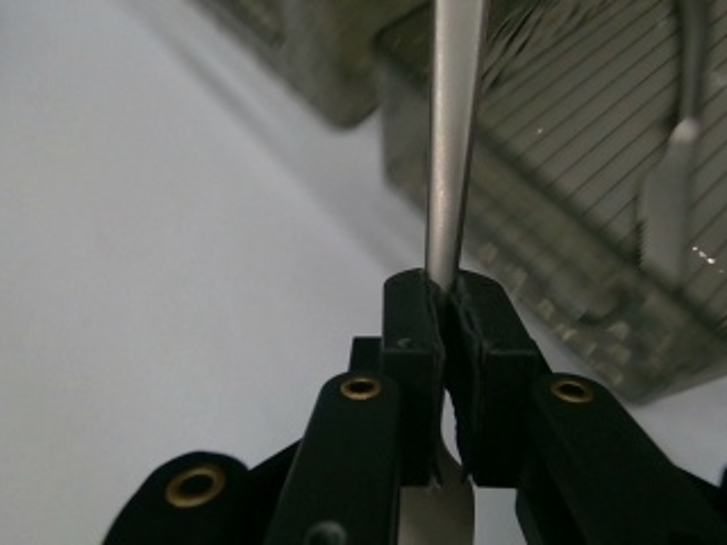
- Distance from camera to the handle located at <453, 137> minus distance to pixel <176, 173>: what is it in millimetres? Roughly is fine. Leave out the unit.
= -158
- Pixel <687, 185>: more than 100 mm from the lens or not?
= Yes.
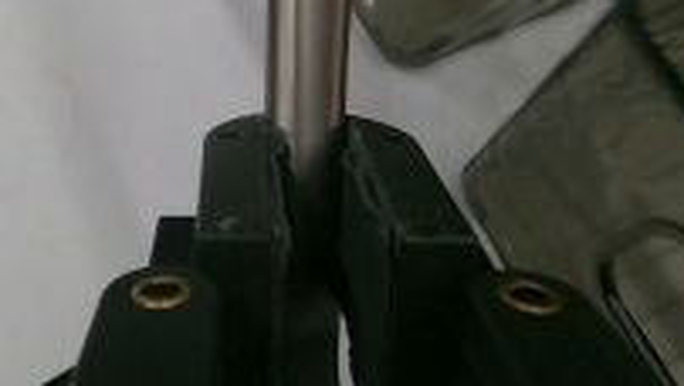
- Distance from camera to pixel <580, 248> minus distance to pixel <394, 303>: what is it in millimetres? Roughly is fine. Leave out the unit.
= 78
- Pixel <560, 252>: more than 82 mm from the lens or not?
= Yes.
